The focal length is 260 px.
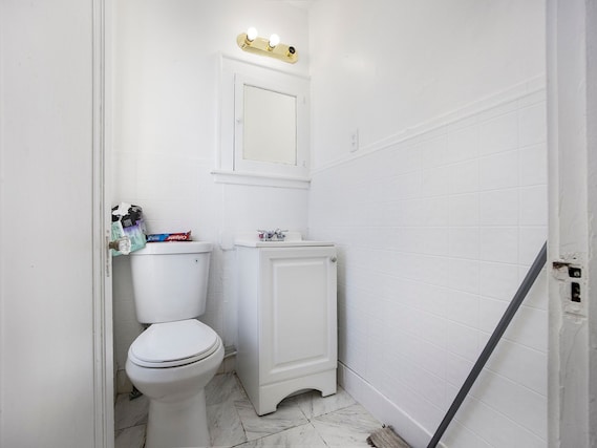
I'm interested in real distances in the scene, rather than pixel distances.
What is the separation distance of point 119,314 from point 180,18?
173 cm

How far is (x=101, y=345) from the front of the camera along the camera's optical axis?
0.57 metres

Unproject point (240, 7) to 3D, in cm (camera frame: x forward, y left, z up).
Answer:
(168, 37, 138)

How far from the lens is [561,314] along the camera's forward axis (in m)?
0.29

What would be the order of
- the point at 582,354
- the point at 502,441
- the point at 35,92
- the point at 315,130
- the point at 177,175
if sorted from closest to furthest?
the point at 582,354, the point at 35,92, the point at 502,441, the point at 177,175, the point at 315,130

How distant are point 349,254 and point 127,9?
1.82 m

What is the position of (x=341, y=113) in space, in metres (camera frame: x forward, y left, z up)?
(1.55, -0.25, 0.64)

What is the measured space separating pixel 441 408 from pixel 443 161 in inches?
35.2

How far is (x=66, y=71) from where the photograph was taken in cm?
42

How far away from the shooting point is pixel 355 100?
4.72 feet

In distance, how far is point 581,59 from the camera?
0.27 metres

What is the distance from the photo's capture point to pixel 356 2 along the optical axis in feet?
4.63

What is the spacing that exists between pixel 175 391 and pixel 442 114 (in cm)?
139

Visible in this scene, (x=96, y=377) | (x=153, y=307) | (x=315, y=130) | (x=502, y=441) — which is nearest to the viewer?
(x=96, y=377)

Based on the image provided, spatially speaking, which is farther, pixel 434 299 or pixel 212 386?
pixel 212 386

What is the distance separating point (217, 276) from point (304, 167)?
931mm

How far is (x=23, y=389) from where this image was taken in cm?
31

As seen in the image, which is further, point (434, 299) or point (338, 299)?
point (338, 299)

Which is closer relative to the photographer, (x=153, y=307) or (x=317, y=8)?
(x=153, y=307)

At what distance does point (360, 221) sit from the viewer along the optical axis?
1.39 metres

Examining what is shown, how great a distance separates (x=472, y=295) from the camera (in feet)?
2.91

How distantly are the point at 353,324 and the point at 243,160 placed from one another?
1.18 meters

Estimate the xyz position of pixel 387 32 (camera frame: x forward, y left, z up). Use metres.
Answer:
(1.22, -0.41, 0.88)
